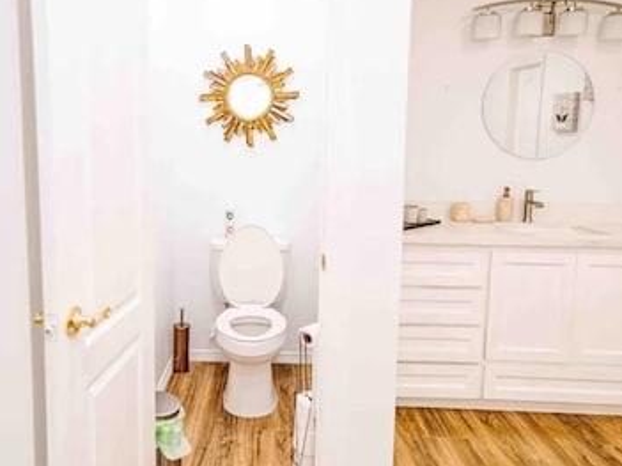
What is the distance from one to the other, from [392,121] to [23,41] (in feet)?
3.63

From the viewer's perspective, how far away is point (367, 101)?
1602mm

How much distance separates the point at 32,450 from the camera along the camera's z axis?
3.84ft

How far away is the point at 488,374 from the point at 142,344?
1.84 meters

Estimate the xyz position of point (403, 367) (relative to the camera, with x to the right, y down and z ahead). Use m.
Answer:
(0.45, 0.68, 2.61)

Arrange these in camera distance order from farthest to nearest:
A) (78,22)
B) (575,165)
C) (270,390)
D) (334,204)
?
(575,165) > (270,390) > (334,204) > (78,22)

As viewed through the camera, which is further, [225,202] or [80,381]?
[225,202]

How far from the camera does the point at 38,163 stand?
3.38 feet

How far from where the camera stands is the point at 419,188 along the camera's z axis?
296cm

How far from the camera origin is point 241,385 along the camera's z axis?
8.09ft

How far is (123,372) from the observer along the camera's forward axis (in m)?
1.39

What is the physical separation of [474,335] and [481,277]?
301 millimetres

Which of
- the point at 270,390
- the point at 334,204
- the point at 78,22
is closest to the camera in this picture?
the point at 78,22

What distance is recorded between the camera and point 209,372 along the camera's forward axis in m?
2.93

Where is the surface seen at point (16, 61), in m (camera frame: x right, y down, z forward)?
(-0.70, -0.41, 1.03)

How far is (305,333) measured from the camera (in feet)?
6.90

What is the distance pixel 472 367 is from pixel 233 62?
214 centimetres

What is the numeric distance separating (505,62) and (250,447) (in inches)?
98.1

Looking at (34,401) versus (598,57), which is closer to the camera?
(34,401)

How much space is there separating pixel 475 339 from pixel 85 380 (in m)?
2.00

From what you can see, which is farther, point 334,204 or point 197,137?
point 197,137

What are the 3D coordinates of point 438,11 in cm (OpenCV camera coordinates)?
(72, -129, 281)

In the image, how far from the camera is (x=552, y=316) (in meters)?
2.62
